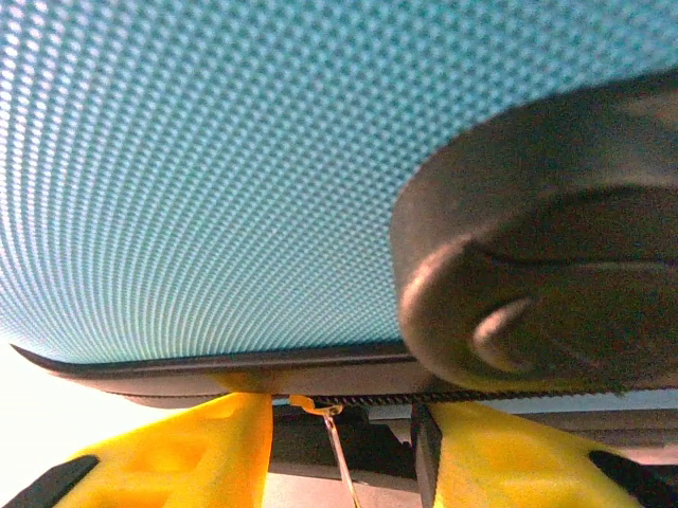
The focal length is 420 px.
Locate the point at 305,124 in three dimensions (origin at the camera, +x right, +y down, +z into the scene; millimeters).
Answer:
(-3, -12, 38)

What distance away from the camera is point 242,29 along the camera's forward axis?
1.27 inches

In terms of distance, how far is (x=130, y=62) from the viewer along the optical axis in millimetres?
35

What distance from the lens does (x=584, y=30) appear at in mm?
31

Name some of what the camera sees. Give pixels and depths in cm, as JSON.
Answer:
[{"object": "wheel", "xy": [540, 265], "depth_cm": 3.7}]

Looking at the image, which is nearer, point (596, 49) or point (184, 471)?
point (596, 49)

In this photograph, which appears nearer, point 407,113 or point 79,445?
point 407,113

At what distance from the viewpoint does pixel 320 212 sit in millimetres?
46

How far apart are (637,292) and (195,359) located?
0.067 metres

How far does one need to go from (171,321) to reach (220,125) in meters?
0.039

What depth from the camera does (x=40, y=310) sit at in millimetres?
67

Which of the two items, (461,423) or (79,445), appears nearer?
(461,423)

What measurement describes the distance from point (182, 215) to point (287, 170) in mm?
14

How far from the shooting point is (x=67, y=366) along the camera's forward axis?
0.274ft

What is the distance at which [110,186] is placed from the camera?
4.5 centimetres

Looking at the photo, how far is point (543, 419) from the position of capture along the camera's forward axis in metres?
0.098

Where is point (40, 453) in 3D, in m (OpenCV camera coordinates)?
(-0.158, 0.107, 0.222)
